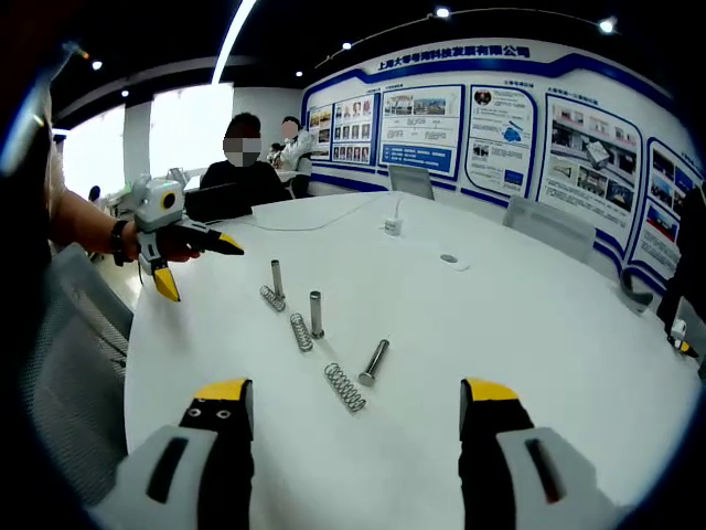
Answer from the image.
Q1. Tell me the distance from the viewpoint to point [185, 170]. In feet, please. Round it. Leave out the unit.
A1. 10

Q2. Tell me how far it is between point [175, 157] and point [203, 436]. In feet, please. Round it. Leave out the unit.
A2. 15

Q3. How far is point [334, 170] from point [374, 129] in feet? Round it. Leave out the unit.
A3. 4

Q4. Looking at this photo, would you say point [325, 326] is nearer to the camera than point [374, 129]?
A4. Yes

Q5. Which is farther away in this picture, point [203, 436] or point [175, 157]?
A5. point [175, 157]

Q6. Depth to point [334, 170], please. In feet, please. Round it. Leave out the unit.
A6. 12

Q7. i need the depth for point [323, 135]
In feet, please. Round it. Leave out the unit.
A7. 12

